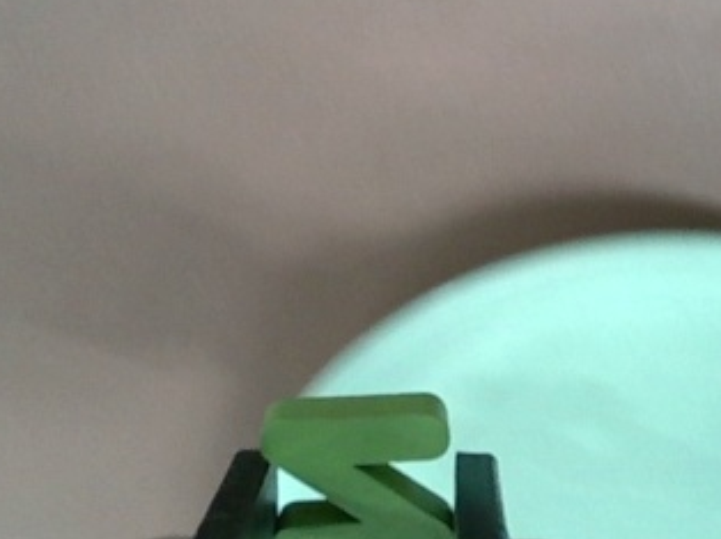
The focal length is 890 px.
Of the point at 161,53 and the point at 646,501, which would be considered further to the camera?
the point at 646,501

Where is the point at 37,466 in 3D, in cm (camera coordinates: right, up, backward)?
(-8.4, -5.1, -24.2)

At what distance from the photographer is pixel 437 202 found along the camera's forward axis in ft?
0.661

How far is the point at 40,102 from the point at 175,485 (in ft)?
0.338

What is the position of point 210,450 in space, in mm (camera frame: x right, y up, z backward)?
(-38, -46, -234)

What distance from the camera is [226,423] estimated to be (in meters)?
0.230

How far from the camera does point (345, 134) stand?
0.198 m

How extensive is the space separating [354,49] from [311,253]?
49 mm

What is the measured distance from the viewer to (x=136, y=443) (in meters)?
0.235

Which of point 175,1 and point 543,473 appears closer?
point 175,1

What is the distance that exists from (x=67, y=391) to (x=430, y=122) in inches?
4.53

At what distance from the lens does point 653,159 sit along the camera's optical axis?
19.1cm

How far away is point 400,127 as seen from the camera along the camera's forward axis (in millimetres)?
196

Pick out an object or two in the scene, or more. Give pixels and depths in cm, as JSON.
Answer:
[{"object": "green letter", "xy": [357, 480], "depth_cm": 15.7}]

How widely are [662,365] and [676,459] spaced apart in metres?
0.026

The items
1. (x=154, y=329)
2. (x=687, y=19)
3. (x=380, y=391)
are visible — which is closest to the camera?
(x=687, y=19)

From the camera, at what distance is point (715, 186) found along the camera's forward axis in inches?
7.56

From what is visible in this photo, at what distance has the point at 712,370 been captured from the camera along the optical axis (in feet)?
0.662
